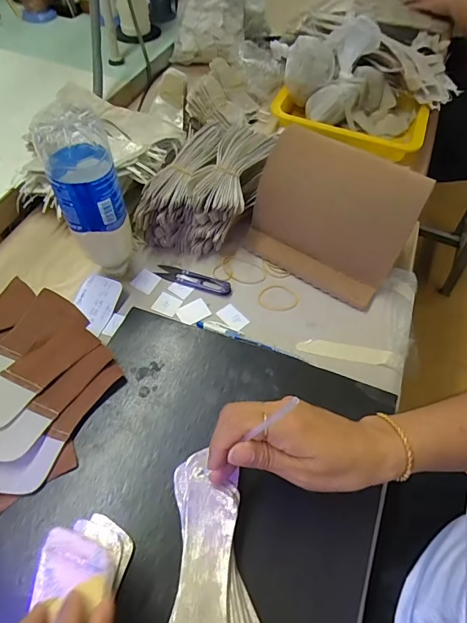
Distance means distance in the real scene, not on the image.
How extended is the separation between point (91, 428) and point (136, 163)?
0.310 m

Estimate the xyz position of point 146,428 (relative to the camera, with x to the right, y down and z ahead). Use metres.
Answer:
(-0.084, 0.112, 0.392)

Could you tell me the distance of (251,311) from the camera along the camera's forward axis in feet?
1.626

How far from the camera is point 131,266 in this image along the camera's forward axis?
0.529 metres

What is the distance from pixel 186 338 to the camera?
1.469 ft

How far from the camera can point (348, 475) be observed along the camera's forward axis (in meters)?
0.290

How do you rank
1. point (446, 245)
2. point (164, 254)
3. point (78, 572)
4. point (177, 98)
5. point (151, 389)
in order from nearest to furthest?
point (78, 572)
point (151, 389)
point (164, 254)
point (177, 98)
point (446, 245)

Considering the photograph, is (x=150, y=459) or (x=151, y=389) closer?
(x=150, y=459)

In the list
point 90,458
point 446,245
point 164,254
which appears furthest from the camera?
point 446,245

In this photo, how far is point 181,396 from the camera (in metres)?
0.411

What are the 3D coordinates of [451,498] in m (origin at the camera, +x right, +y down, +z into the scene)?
(0.191, 0.164, 0.359)

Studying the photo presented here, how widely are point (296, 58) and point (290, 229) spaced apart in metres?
0.326

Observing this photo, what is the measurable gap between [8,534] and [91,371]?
0.153m

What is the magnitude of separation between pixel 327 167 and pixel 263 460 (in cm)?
35.4

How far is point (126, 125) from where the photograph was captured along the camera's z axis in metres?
0.523

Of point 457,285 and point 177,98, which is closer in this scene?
point 177,98

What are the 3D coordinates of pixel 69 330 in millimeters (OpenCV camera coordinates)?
(-184, 22, 459)

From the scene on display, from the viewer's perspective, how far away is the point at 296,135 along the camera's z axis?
481 mm

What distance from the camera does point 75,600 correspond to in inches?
10.09

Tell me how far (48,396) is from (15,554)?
0.134 m

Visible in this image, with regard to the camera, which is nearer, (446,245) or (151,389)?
(151,389)

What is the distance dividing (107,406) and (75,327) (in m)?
0.113

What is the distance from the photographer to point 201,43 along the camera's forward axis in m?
0.789
